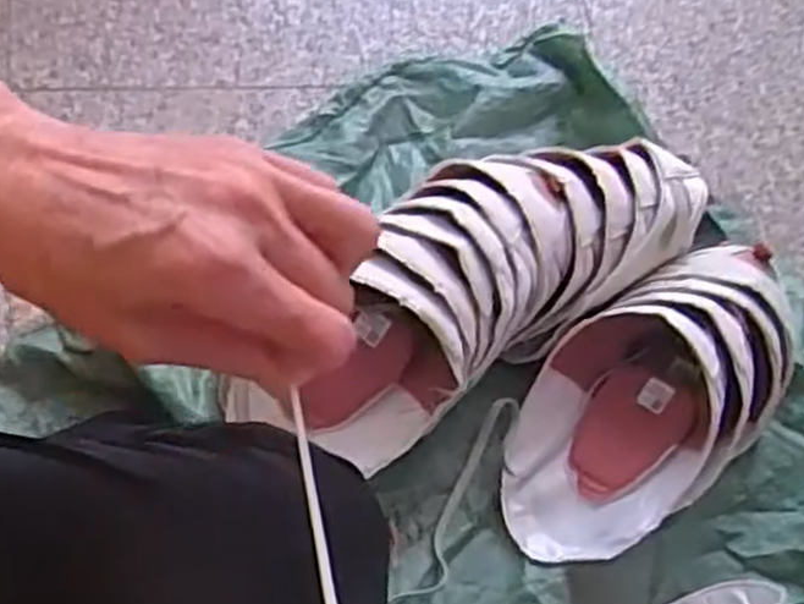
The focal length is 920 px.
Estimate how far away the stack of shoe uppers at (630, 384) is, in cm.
75.4
